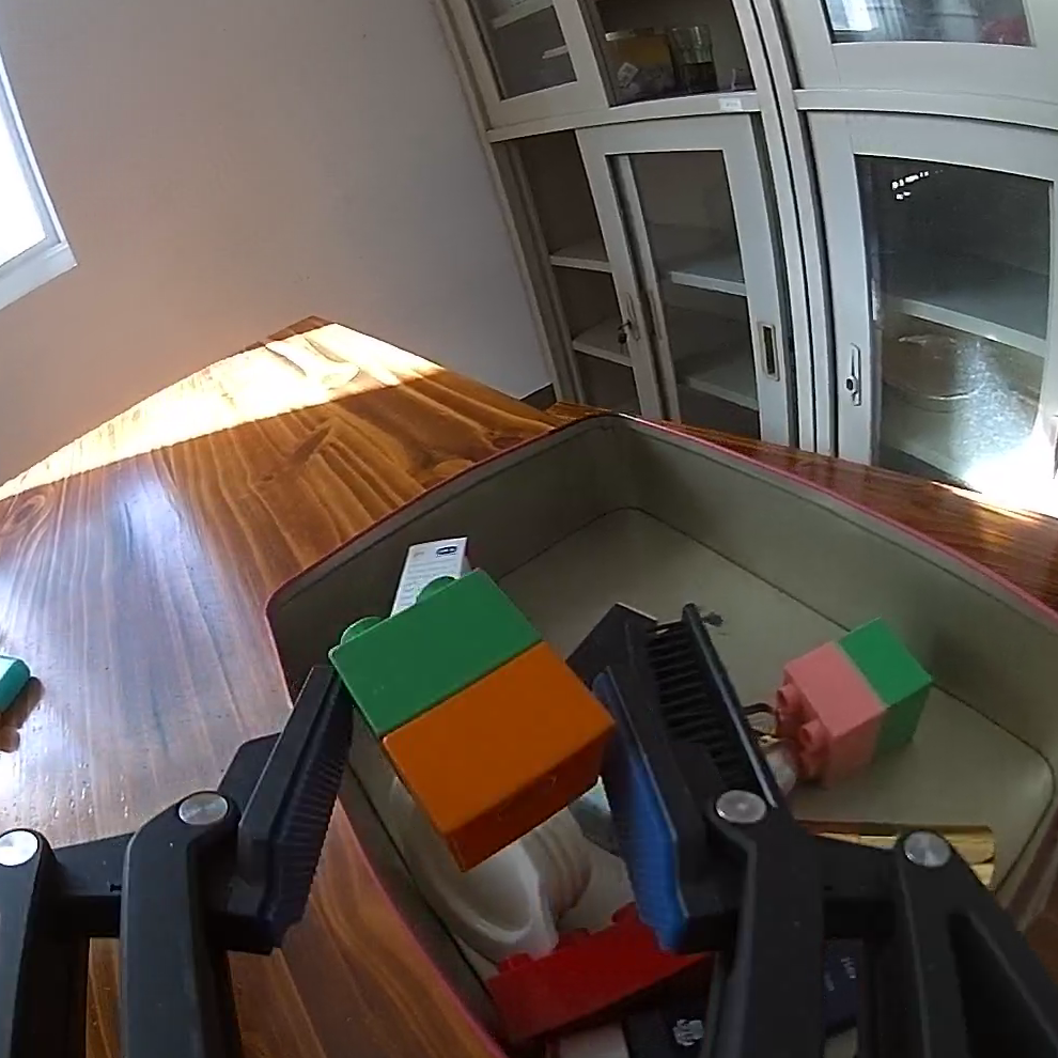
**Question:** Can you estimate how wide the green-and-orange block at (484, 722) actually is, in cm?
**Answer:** 3.0 cm

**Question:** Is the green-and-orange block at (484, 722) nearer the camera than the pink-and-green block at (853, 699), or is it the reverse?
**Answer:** The green-and-orange block

